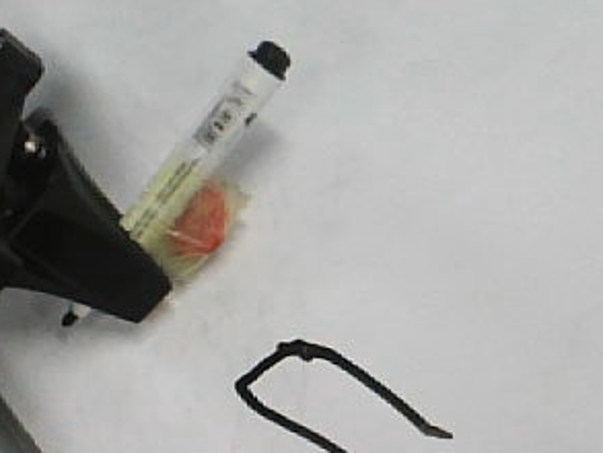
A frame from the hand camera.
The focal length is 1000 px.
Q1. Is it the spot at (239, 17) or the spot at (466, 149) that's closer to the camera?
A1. Between the spot at (466, 149) and the spot at (239, 17), the nearer to the camera turns out to be the spot at (466, 149).

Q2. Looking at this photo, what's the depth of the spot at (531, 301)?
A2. In this image, the depth of the spot at (531, 301) is roughly 12.8 in.

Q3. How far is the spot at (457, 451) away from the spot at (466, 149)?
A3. distance from the spot at (457, 451) to the spot at (466, 149) is roughly 4.0 in

